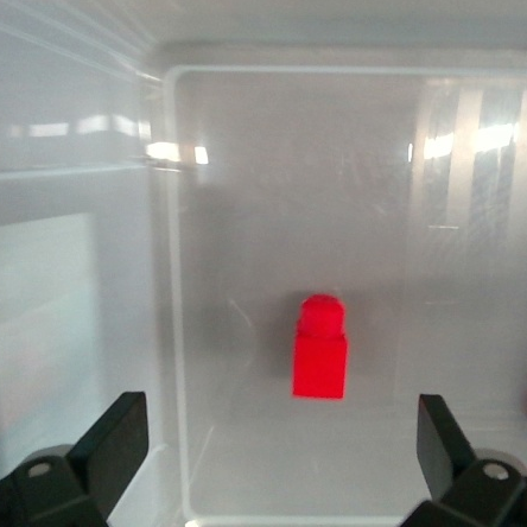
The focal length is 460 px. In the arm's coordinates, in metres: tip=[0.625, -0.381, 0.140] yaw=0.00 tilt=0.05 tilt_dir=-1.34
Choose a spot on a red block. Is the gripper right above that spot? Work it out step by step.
Red block: at (322, 342)
Where the gripper would land: (292, 313)
Error right in the picture ≈ 0.018 m
Error up in the picture ≈ -0.007 m
Picture right, in the arm's axes = (cos(yaw), sin(yaw)) = (cos(0.00), sin(0.00)) = (1.000, 0.000)
Picture up, in the arm's axes = (-sin(yaw), cos(yaw)) = (0.000, 1.000)
Move = error right · picture right + error up · picture up = 0.018 · (1.000, 0.000) + (-0.007) · (0.000, 1.000) = (0.018, -0.007) m
Target = tip + move = (0.625, -0.381) + (0.018, -0.007) = (0.643, -0.388) m
Distance to move = √(0.018² + (-0.007)²) = 0.019 m
Lined up (within 0.02 m)? 0.019 < 0.02, so yes
